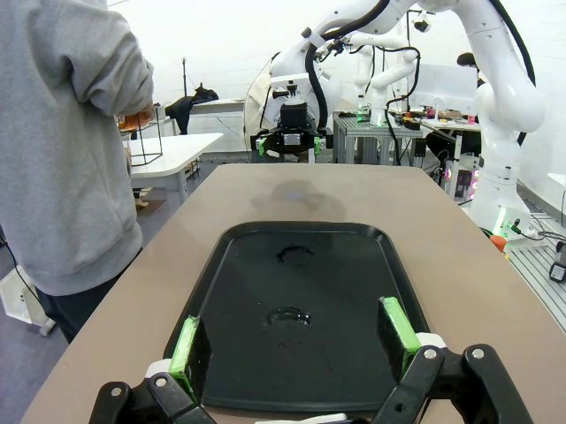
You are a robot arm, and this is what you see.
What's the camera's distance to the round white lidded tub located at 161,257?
Can't see any round white lidded tub
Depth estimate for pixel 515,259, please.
Around 62.8 centimeters
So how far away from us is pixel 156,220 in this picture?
Around 261.9 centimeters
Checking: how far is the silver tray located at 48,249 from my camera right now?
Not in view
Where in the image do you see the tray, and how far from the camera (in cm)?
354,283, 40.0 centimeters
